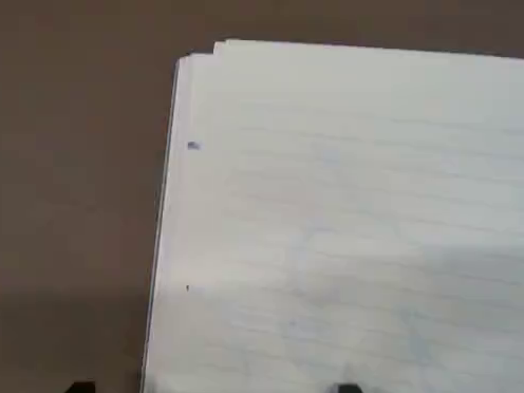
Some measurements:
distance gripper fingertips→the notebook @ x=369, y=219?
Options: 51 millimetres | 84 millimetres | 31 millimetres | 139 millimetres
84 millimetres
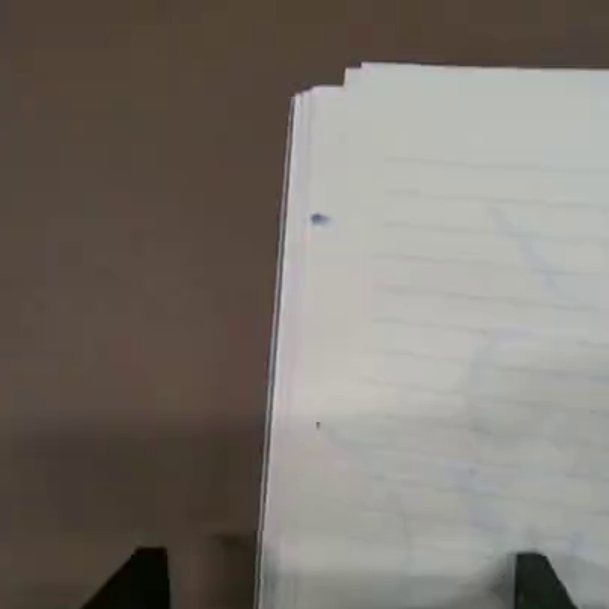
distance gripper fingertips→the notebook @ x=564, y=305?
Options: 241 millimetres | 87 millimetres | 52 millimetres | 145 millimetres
87 millimetres
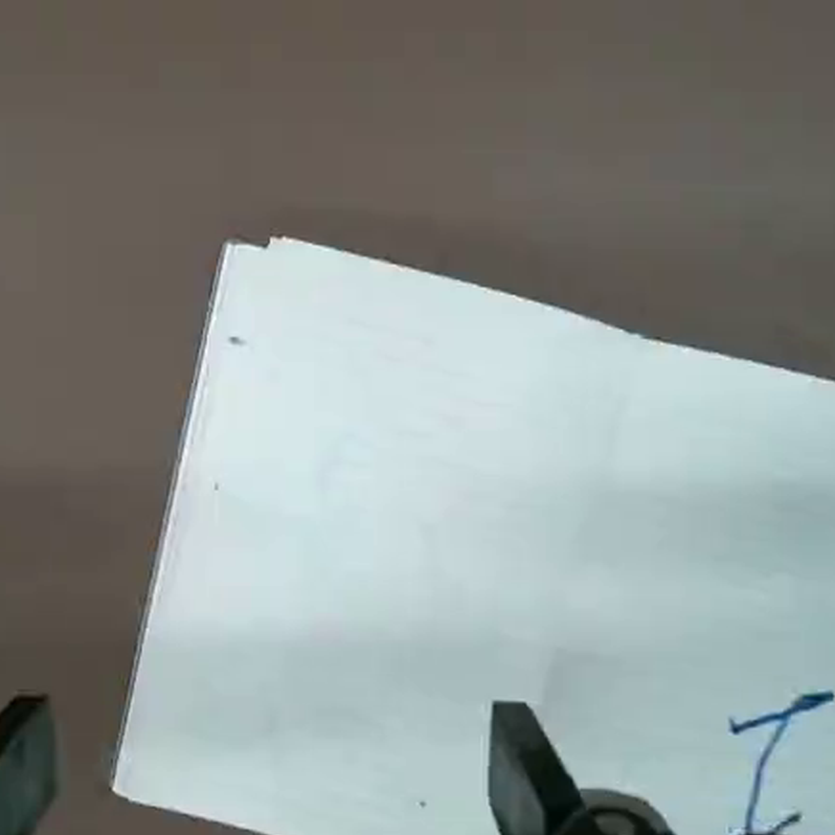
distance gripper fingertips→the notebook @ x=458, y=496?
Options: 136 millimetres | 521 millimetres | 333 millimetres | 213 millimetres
136 millimetres
